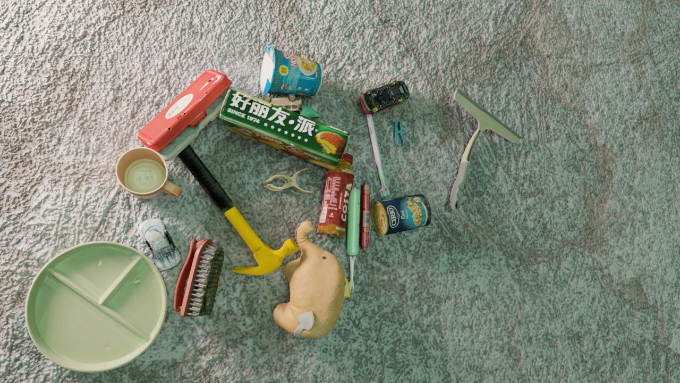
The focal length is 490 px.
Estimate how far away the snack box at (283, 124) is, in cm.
94.5
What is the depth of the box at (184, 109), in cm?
94.0
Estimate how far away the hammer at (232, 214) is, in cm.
94.6
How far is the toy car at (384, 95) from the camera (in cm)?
108.1
